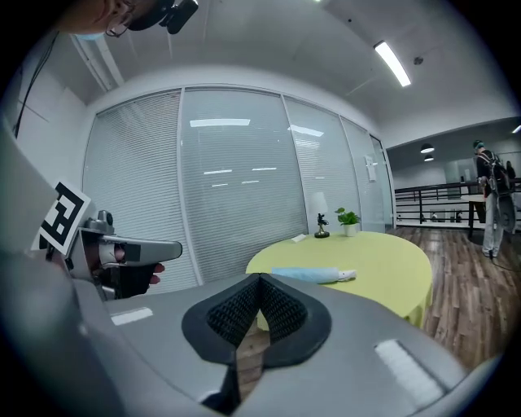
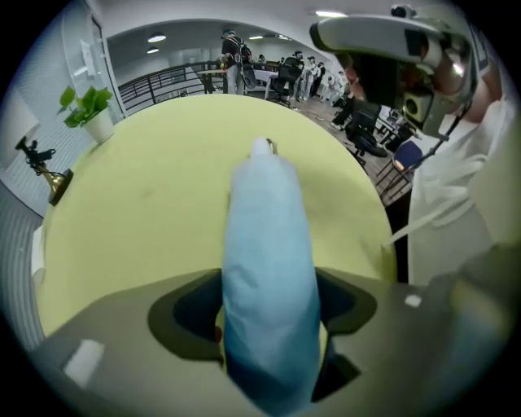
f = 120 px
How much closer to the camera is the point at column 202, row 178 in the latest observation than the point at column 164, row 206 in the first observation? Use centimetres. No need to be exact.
64

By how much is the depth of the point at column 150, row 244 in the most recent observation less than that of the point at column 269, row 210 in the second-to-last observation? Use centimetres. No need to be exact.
98

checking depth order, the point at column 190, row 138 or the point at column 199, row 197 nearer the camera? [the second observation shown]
point at column 199, row 197

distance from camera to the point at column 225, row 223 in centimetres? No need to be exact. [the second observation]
14

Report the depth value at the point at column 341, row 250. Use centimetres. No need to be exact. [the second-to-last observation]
65

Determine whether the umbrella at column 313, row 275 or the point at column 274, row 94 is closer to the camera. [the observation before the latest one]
umbrella at column 313, row 275

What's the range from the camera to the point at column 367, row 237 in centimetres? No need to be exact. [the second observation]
15

